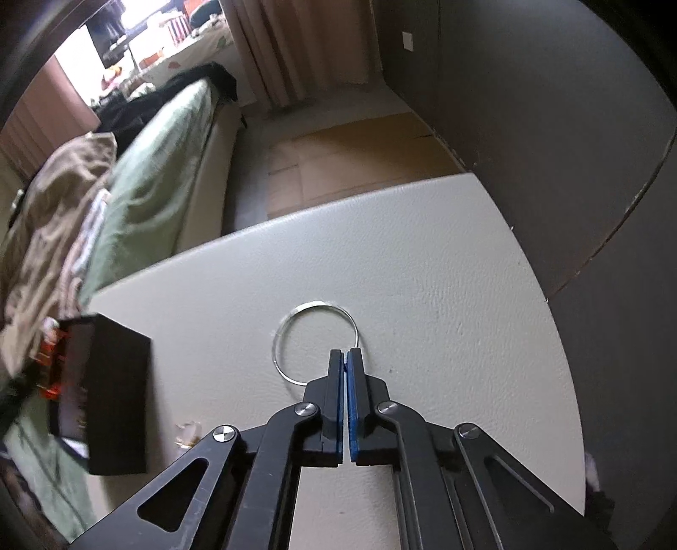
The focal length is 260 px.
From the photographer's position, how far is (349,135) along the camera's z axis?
945 mm

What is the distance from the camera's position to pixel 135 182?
0.36m

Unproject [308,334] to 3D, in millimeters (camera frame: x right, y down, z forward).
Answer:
(-20, 25, 152)

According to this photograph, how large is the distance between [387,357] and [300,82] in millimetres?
1448

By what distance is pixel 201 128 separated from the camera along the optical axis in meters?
0.62

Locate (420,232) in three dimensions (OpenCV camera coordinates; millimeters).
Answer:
(51, -38, 163)

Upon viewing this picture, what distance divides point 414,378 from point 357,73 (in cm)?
151.1

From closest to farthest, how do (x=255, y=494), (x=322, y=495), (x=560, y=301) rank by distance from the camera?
(x=255, y=494), (x=322, y=495), (x=560, y=301)

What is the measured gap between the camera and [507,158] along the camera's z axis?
50.2 centimetres

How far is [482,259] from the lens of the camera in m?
0.14

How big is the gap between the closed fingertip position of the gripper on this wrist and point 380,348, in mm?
23

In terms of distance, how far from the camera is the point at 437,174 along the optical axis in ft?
2.52

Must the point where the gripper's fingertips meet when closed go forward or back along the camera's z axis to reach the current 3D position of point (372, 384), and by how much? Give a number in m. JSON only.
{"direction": "back", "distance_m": 0.033}

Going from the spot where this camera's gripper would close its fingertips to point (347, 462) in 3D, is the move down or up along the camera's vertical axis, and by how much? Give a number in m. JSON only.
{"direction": "down", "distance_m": 0.054}

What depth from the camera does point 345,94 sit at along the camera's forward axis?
3.726ft

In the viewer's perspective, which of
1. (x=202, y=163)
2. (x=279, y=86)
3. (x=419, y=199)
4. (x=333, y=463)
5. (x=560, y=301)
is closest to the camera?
(x=333, y=463)

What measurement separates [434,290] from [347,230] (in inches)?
2.82

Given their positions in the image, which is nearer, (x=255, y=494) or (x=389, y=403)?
(x=255, y=494)

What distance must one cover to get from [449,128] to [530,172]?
1.374ft

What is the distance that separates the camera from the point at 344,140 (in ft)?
3.06

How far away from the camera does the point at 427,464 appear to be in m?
0.06

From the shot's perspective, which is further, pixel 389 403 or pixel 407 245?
pixel 407 245

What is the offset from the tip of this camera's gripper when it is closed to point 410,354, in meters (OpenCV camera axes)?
(0.036, -0.002, 0.005)

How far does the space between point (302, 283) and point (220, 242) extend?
90 millimetres

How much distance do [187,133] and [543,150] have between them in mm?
890

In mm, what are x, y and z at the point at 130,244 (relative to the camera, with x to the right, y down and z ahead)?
(-357, -79, 328)

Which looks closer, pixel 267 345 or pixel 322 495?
pixel 322 495
